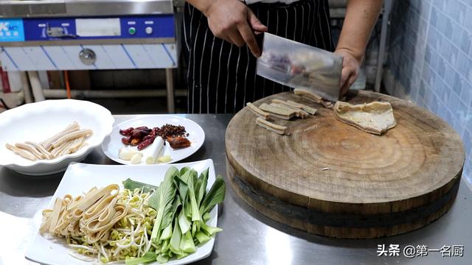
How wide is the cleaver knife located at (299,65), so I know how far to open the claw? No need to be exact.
0.1 m
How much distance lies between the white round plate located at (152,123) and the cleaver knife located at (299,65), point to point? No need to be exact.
0.3 m
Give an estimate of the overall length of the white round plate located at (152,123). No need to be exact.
0.2 m
